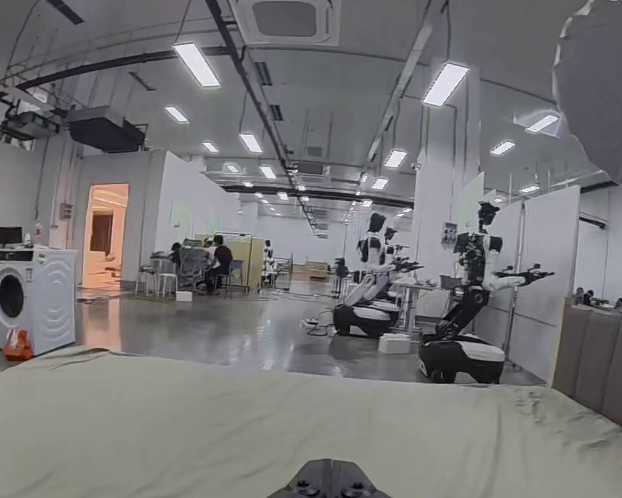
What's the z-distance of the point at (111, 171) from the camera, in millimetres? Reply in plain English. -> Relative to the camera, the point at (111, 171) sits at a depth of 7499 millimetres.
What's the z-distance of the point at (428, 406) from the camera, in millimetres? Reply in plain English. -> Relative to the camera, the point at (428, 406) sits at a depth of 931 millimetres.
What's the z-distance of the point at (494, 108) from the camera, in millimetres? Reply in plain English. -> Relative to the camera, the point at (494, 108) sits at a depth of 7466 millimetres.
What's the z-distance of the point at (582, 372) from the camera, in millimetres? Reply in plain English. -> Relative to the camera, the point at (582, 372) sits at a depth of 961 millimetres.
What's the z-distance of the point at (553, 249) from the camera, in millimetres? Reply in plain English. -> Relative to the camera, the point at (553, 249) sits at a depth of 2725 millimetres.
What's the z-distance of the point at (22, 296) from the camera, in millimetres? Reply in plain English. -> Relative to the camera, the point at (22, 296) sits at a depth of 2222 millimetres.
